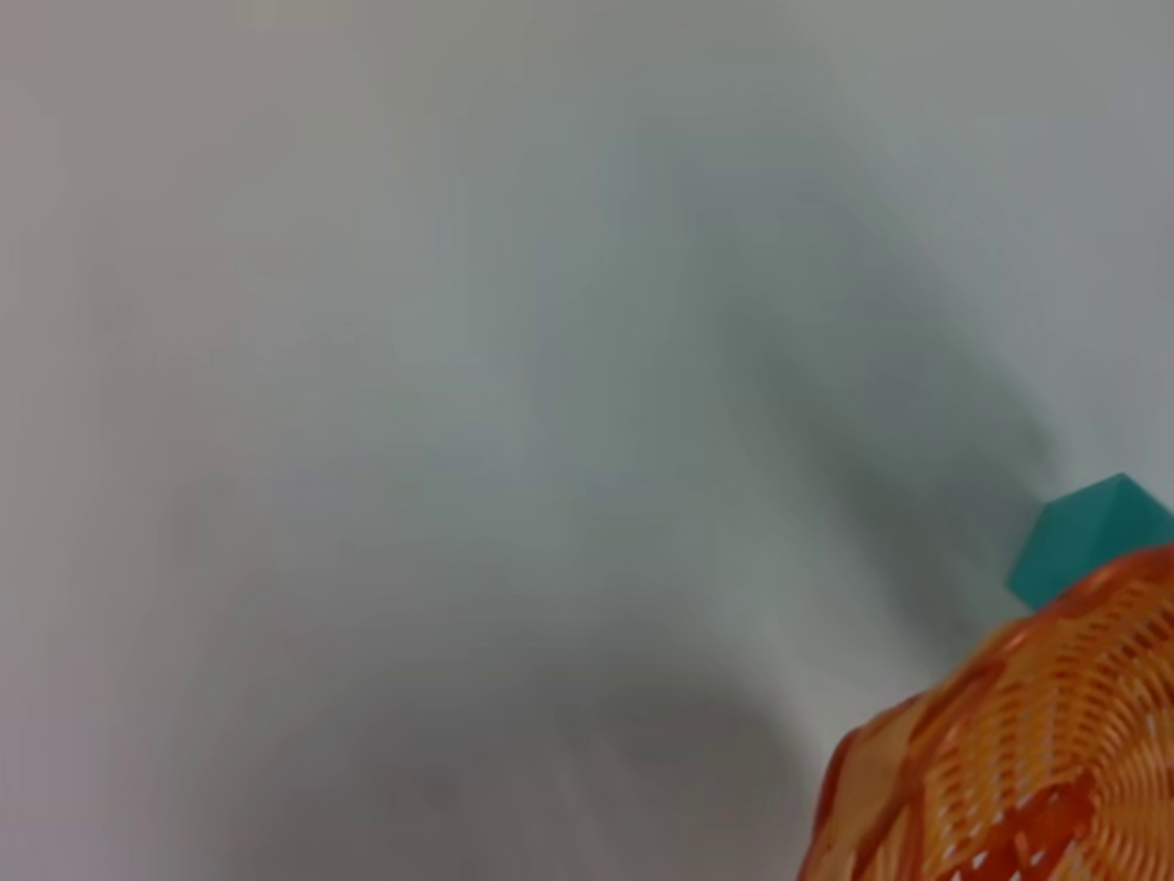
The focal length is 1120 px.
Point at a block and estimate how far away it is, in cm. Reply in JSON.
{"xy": [1090, 536], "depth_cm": 32.2}
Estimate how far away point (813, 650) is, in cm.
32.1
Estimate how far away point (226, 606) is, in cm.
29.2
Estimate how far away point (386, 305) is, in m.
0.313
